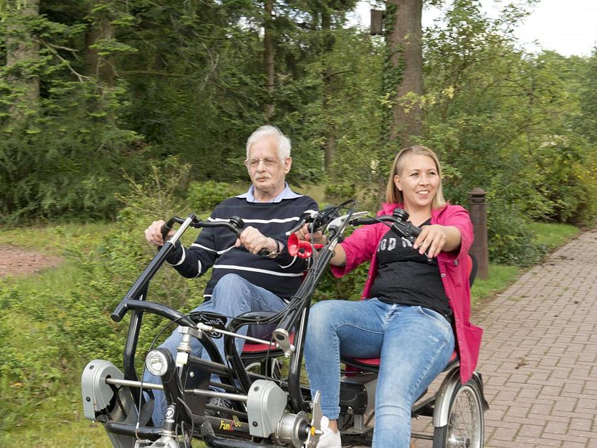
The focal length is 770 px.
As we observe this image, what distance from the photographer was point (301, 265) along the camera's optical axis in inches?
159

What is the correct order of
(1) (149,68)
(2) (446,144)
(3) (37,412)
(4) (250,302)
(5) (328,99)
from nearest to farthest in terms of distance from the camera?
(4) (250,302), (3) (37,412), (2) (446,144), (5) (328,99), (1) (149,68)

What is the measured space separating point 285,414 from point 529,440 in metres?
2.08

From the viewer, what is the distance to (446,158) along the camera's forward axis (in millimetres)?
9887

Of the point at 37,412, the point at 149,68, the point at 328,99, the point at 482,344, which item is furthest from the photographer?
the point at 149,68

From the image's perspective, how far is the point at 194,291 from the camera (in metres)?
5.20

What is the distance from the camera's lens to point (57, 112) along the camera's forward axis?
12.7m

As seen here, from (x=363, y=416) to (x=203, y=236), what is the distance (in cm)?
137

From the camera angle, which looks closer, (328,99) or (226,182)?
(328,99)

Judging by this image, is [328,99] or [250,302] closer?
[250,302]

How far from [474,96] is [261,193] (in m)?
6.63

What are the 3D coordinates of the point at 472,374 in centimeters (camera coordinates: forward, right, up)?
(384, 87, -75)

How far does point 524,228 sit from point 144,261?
25.7 ft

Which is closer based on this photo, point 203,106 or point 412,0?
point 412,0

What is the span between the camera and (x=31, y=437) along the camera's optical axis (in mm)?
4329

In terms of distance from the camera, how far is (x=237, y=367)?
3.17 meters

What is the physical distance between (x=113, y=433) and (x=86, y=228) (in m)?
9.85

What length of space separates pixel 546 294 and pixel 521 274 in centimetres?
143

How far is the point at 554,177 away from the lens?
611 inches

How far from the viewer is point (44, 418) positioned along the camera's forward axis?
15.0 feet

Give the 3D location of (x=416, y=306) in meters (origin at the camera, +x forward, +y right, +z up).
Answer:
(3.66, 0.56, -0.39)

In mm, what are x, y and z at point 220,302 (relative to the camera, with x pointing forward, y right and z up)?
(3610, -366, -369)

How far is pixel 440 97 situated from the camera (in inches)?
403
